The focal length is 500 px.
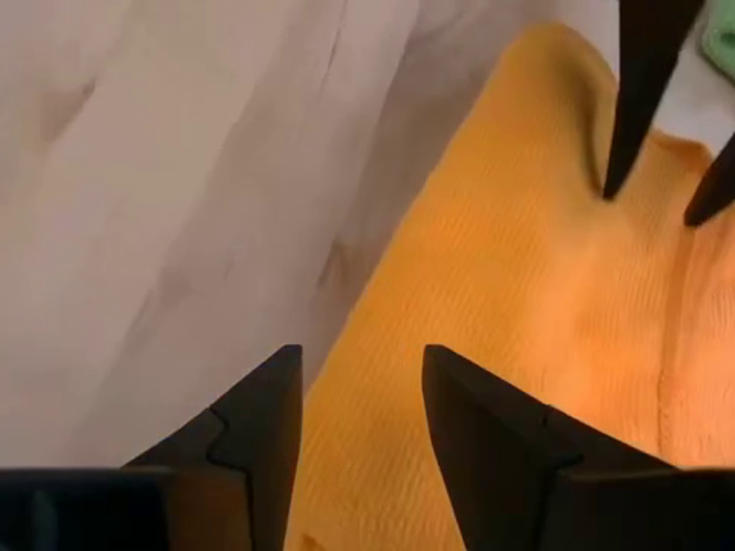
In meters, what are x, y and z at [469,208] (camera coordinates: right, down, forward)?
(0.033, -0.022, 0.166)

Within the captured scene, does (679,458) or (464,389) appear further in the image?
(679,458)

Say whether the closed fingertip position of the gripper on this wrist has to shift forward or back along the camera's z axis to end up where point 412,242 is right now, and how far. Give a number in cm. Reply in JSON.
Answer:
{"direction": "forward", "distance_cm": 4.4}

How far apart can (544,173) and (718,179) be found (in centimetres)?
5.3

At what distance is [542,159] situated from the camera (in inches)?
7.28

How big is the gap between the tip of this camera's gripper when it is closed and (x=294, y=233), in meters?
0.067

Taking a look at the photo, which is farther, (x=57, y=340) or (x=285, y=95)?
(x=285, y=95)

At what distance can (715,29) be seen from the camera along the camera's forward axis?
261 mm

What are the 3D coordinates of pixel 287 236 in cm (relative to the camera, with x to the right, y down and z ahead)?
(-2.6, -1.3, 16.0)

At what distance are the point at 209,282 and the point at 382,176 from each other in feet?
0.239

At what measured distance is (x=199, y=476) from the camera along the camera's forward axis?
4.0 centimetres

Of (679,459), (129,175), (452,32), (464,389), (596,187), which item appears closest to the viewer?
(464,389)

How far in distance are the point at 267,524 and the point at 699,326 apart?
0.186m

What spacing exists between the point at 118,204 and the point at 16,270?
34mm

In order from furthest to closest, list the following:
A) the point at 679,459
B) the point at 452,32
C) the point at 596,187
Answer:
the point at 452,32
the point at 596,187
the point at 679,459

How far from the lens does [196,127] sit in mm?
163

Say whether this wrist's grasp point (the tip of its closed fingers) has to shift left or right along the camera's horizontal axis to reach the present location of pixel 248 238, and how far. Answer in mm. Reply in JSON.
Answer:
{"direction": "left", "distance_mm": 39}

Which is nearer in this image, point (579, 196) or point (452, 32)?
point (579, 196)

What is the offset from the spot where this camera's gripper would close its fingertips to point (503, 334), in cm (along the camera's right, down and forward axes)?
(4.1, -0.1, 4.6)

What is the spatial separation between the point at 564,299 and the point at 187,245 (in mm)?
124

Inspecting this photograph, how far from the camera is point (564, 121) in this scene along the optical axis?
0.194 metres

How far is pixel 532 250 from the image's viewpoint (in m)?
0.170

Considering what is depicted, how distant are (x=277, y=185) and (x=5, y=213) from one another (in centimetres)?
8.2

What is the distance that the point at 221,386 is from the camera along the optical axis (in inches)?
5.43

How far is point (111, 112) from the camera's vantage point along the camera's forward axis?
15.5 cm

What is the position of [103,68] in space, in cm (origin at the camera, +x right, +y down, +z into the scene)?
(-8.9, -7.0, 16.0)

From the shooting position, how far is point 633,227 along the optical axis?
0.199 metres
